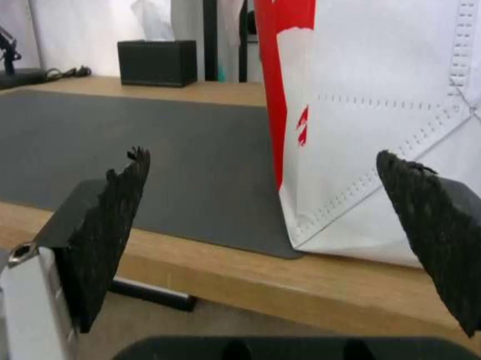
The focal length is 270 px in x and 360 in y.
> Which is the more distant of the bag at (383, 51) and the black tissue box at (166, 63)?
black tissue box
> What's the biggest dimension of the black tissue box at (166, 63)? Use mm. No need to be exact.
229
